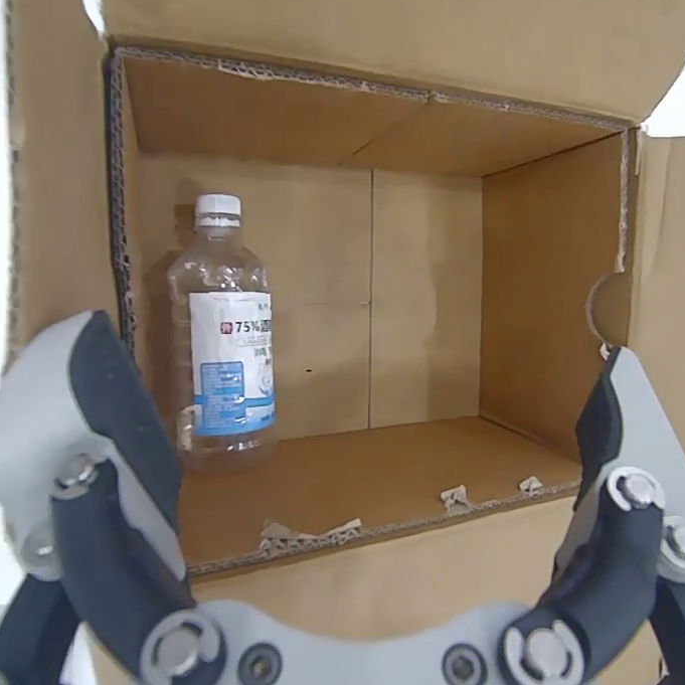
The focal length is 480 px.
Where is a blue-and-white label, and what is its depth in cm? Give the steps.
Pixel: (229, 322)
Endpoints: (229, 292), (234, 434)
Span in pixels = sqrt((234 - 229)^2 + (434 - 292)^2) = 142 px
Physical span ≈ 9.0 cm
Depth = focal length * physical span / span in pixels = 480 * 9.0 / 142 = 30.4 cm
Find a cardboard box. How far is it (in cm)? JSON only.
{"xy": [408, 23], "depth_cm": 21.3}
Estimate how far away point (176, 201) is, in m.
0.326
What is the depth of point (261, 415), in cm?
31.5
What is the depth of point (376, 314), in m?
0.402
